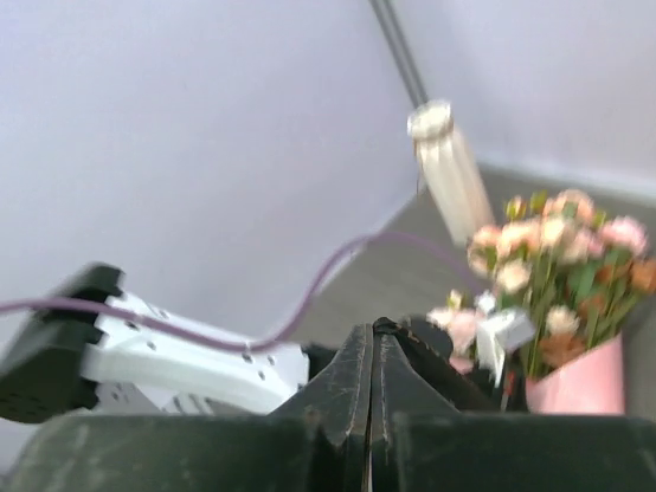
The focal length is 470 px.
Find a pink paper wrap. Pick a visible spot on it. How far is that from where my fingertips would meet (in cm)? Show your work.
Where the fingertips would meet: pixel (372, 339), depth ≈ 14.9 cm
Pink paper wrap: pixel (585, 387), depth ≈ 48.8 cm
Ahead = object depth - fingertip depth = 48.8 - 14.9 = 33.9 cm
Right of the fingertips ≈ 21.9 cm
Down from the fingertips ≈ 9.2 cm
Distance = √(ahead² + right² + down²) = √(33.9² + 21.9² + 9.2²) = 41.4 cm
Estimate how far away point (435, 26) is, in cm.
82.2
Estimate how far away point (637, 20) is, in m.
0.575
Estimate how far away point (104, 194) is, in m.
0.693
